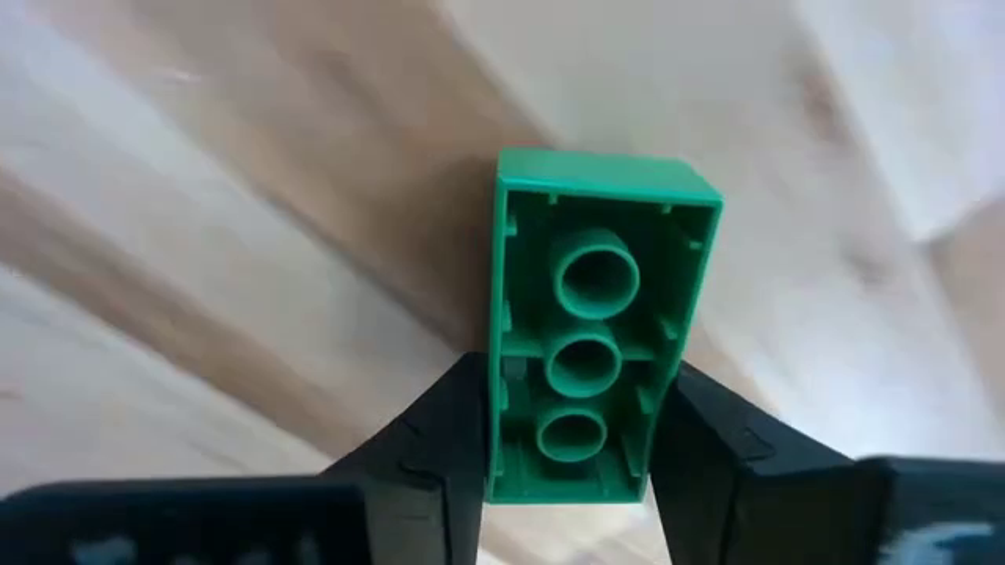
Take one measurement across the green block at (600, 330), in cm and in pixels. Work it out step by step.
Physical size ≈ 3.1 cm
Edges: (491, 324), (685, 336)
Size in the image = √((685 - 491)² + (336 - 324)²) = 194 px
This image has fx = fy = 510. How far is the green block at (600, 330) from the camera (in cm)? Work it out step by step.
Depth = focal length · physical size / size in the image = 510 · 3.1 / 194 = 8.1 cm
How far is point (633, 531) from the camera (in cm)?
14.7
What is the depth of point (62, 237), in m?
0.09
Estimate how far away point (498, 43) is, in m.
0.08
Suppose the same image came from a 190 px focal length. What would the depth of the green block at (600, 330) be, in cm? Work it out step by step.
Depth = focal length · physical size / size in the image = 190 · 3.1 / 194 = 3.0 cm
